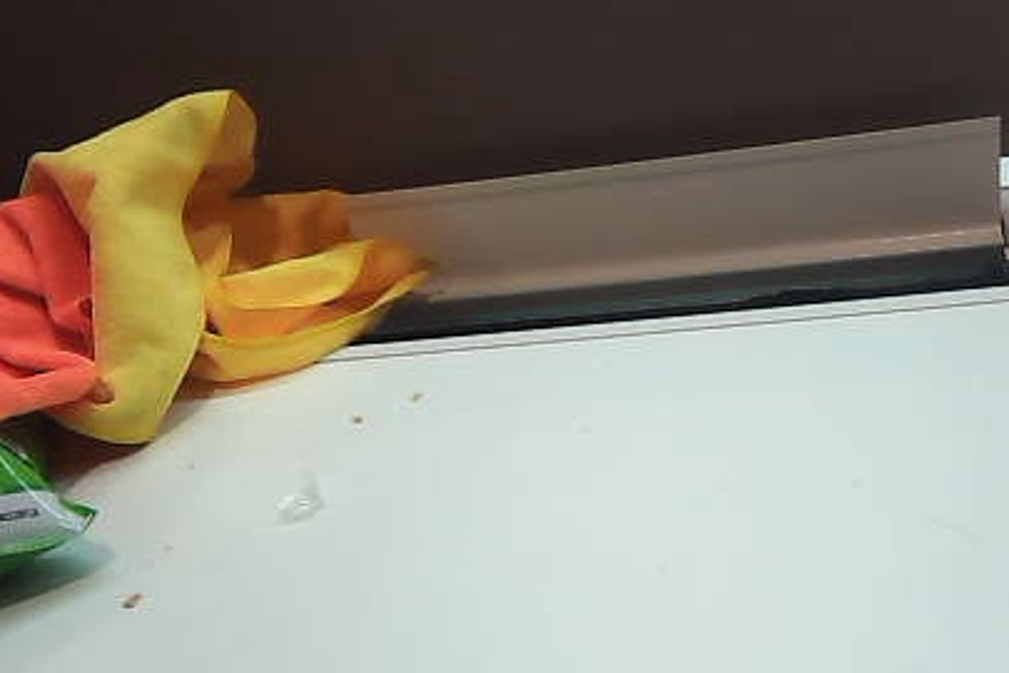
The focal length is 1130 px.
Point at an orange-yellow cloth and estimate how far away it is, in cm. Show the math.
Position in the image: (220, 290)
Edge pixels: (136, 119), (255, 374)
Size in the image = √((255 - 136)² + (374 - 119)²) = 281 px
True size ≈ 13.7 cm
Depth = focal length · true size / size in the image = 1130 · 13.7 / 281 = 55.1 cm
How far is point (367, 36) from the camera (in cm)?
64.3
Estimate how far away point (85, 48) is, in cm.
67.0
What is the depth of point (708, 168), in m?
0.626
